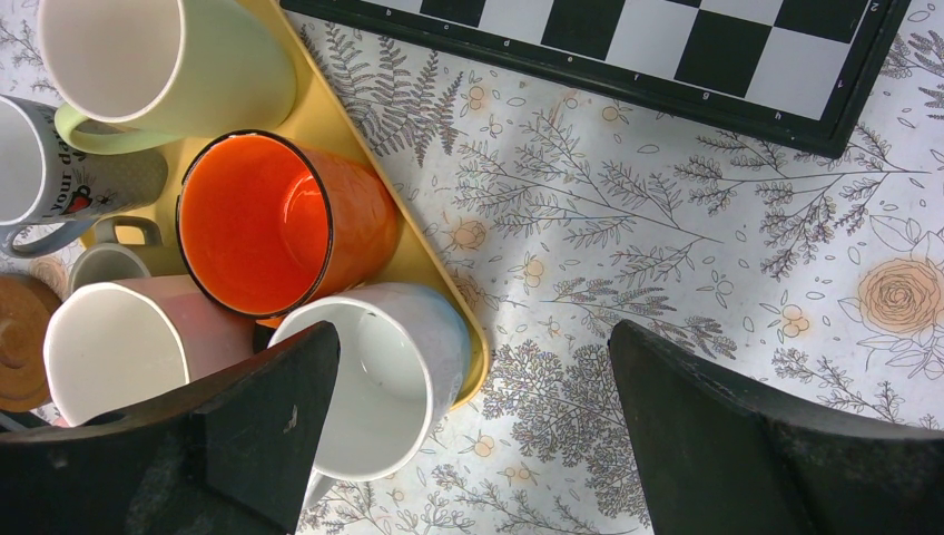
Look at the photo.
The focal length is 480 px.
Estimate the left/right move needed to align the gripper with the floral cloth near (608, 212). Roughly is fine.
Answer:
Right: 76 millimetres.
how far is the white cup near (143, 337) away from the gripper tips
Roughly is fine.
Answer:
Roughly 190 millimetres.
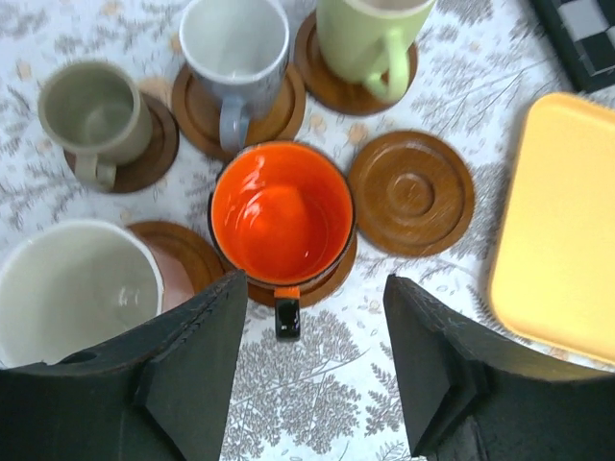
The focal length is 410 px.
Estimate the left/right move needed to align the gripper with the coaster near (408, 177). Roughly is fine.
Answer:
Right: 75 millimetres.
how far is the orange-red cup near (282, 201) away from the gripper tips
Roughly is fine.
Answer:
Roughly 185 millimetres.
